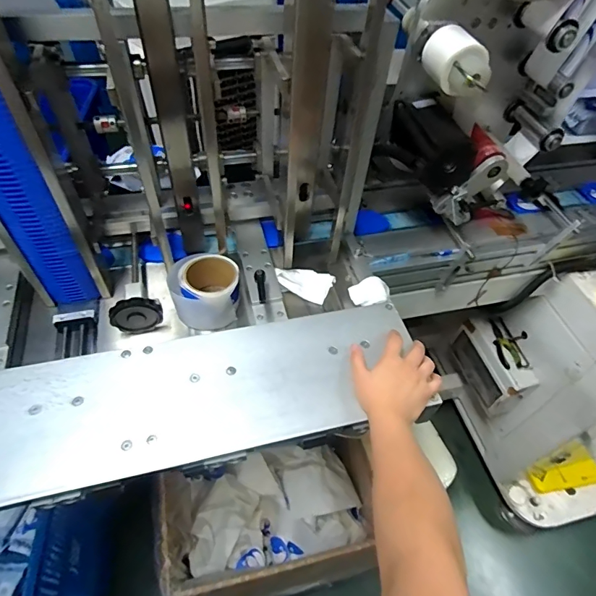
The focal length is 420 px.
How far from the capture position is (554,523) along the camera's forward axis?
123.3 cm

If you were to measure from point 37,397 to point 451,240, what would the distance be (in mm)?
756

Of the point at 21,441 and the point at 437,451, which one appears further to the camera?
the point at 437,451

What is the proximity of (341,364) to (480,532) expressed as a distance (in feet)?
3.674

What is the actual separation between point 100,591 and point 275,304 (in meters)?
0.951

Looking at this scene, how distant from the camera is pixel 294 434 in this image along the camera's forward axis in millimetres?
528

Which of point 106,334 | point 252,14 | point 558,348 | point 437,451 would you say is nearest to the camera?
point 252,14

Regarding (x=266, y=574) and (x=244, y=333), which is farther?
(x=266, y=574)

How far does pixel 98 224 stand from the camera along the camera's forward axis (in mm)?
677

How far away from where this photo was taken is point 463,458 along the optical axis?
1502mm

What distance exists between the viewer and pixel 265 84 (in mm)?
642

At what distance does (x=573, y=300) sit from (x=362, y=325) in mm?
601

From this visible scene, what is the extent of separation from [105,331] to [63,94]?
34.8cm

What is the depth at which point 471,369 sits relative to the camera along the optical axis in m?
1.277

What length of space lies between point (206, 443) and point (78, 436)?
0.156 meters

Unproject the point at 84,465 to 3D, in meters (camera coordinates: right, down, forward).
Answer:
(-0.251, 0.196, 0.489)

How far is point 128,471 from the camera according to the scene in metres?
0.490

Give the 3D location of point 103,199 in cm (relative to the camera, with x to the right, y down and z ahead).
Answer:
(-33.0, -16.7, 70.6)

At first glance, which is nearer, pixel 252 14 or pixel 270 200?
pixel 252 14

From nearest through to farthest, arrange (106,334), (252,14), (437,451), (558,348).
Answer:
1. (252,14)
2. (106,334)
3. (558,348)
4. (437,451)

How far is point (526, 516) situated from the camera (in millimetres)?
1245

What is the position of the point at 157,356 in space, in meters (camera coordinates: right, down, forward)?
(-0.200, 0.083, 0.593)

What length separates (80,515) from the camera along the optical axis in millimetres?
1039
